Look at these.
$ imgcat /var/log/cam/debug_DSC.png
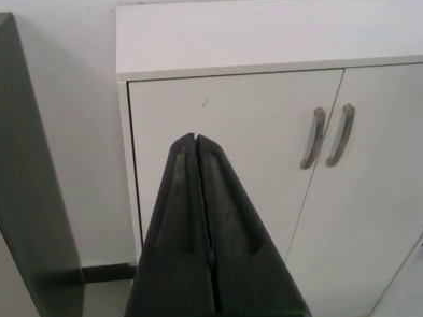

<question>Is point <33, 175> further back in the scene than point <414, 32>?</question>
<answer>yes</answer>
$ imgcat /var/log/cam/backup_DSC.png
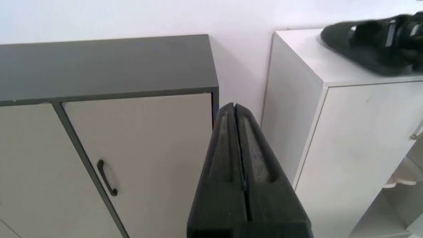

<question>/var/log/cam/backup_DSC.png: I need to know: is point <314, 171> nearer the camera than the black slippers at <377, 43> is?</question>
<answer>no</answer>
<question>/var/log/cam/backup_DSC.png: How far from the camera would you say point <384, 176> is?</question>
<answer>around 19.5 inches</answer>
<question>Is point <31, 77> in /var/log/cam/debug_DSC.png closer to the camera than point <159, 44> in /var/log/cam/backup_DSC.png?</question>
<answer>no</answer>
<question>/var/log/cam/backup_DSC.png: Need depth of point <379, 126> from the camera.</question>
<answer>around 15.3 inches</answer>
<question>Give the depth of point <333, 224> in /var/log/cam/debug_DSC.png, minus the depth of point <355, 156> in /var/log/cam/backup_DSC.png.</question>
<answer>3.3 inches</answer>
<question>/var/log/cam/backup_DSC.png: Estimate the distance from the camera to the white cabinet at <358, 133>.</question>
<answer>around 15.5 inches</answer>
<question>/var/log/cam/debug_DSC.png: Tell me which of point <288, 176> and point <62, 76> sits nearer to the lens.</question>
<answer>point <288, 176></answer>
